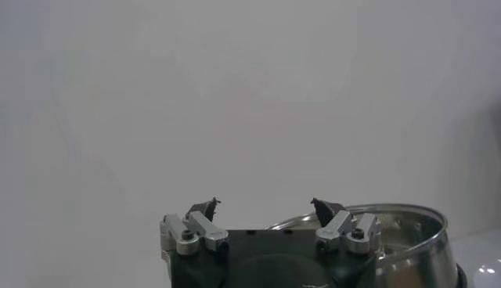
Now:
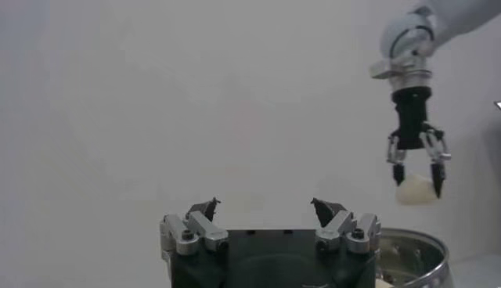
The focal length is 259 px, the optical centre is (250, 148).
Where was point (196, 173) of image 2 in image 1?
[199, 156]
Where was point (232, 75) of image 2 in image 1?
[232, 57]
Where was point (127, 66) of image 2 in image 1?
[126, 50]
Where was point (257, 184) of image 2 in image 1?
[261, 165]
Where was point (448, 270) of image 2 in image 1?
[446, 239]
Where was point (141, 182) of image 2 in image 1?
[146, 166]
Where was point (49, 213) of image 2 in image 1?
[59, 198]
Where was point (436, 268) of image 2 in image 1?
[433, 237]
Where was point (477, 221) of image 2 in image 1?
[480, 198]
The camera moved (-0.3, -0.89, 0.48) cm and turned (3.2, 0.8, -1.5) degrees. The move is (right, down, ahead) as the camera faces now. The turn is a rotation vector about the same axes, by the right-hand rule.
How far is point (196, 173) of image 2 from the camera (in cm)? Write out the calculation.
In image 1: (199, 156)
Lens distortion: small
Corrected for the turn = (199, 156) rotated by (-3.2, -0.8, 1.5) degrees = (195, 169)
Disparity in y = 169 - 173 = -4 px, too small to triangulate
Estimated depth ≈ 65.7 cm
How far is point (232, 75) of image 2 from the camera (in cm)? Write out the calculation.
In image 1: (232, 57)
Lens distortion: small
Corrected for the turn = (232, 57) rotated by (-3.2, -0.8, 1.5) degrees = (231, 72)
Disparity in y = 72 - 75 = -3 px, too small to triangulate
Estimated depth ≈ 69.1 cm
